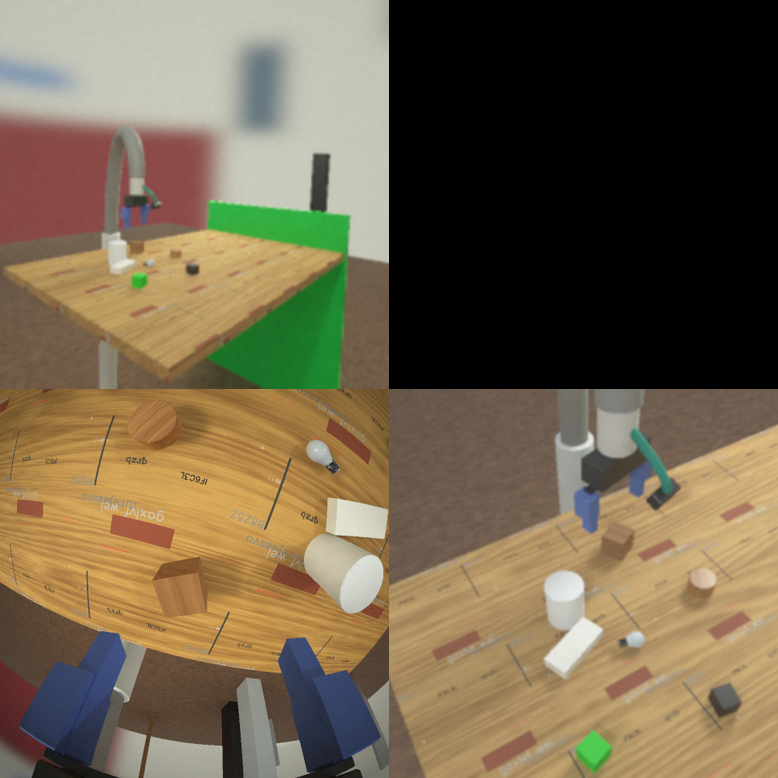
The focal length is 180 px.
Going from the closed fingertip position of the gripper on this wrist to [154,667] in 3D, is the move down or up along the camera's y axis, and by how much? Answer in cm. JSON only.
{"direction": "down", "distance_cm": 75.6}

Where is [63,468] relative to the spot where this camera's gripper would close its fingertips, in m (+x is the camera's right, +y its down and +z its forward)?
(-0.176, -0.188, 0.053)

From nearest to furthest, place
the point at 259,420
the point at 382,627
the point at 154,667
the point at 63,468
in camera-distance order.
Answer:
1. the point at 259,420
2. the point at 63,468
3. the point at 382,627
4. the point at 154,667

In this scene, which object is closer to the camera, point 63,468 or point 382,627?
point 63,468

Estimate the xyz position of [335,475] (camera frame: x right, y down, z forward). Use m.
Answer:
(0.162, -0.128, 0.144)

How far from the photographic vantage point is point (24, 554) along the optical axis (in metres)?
0.223

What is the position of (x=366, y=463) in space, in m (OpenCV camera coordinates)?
(0.219, -0.157, 0.124)

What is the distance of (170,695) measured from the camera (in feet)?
6.099

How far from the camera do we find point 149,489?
17.6 centimetres

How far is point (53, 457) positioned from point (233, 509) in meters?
0.251

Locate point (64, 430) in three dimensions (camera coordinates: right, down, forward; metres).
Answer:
(-0.173, -0.196, 0.137)

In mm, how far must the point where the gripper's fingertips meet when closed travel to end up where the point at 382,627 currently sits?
426

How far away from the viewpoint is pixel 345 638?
9.96 inches

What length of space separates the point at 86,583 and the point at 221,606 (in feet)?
0.635

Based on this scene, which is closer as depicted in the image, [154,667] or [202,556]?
[202,556]

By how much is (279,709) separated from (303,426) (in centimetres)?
292.1

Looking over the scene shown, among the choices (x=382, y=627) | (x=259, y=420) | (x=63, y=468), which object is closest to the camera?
(x=259, y=420)

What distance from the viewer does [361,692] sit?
1.072 meters

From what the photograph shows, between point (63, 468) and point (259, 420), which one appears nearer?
point (259, 420)

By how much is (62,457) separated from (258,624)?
13.96 inches

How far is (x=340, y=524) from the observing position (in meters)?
0.152

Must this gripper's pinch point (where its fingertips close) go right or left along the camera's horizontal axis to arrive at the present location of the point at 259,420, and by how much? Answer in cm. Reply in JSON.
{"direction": "right", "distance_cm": 6.0}

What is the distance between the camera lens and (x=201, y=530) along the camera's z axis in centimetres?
19.3

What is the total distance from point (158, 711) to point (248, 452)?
2.825 meters

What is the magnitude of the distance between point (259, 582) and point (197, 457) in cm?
16.0

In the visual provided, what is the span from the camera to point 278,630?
24.9 centimetres

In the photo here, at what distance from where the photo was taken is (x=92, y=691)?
0.069 m
